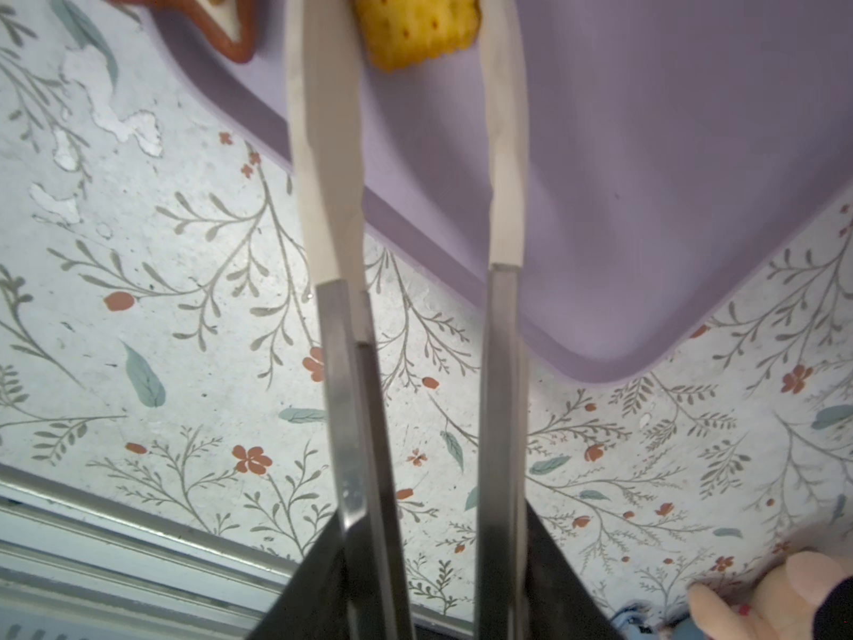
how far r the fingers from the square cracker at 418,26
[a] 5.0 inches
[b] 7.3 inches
a
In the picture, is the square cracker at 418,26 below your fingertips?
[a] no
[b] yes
a
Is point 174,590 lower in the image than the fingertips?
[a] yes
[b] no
a
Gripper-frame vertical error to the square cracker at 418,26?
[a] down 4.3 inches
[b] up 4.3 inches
b
